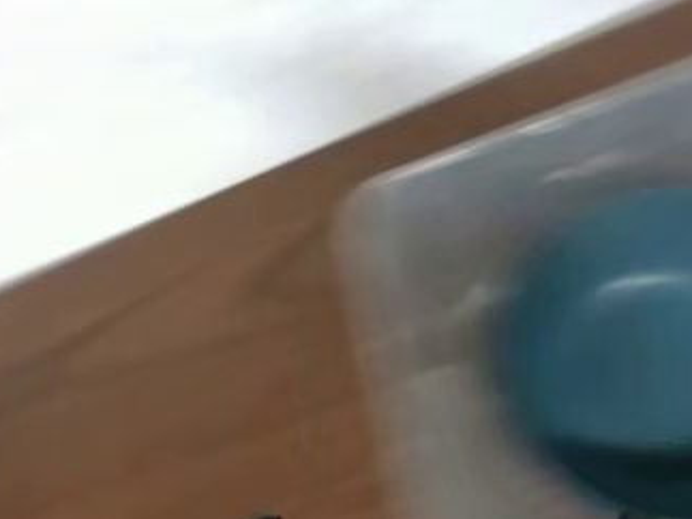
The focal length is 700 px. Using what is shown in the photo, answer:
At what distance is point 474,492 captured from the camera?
39.4cm

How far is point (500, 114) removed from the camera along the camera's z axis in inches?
20.09

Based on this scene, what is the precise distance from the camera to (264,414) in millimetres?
474

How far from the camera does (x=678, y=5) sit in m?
0.49

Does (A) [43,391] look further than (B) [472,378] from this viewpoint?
Yes

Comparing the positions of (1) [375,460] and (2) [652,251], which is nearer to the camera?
(2) [652,251]

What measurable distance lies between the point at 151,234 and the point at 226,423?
18.6 centimetres

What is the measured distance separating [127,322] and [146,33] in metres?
0.22

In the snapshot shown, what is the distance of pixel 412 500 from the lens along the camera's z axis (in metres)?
0.41

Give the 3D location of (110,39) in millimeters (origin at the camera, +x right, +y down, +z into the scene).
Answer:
(-139, -131, 445)

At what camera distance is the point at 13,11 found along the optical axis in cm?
42.1

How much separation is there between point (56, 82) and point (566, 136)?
333mm

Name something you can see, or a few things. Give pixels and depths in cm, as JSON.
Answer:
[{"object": "container wall", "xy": [403, 344], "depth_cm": 45.6}, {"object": "blue bowl", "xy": [678, 350], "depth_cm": 33.7}]

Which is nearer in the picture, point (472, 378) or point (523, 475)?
point (523, 475)

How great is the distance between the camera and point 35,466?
1.744 ft

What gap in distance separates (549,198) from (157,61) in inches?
10.55

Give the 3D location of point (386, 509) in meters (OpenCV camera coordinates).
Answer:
(0.025, 0.151, 0.411)

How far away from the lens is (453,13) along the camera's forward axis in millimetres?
471
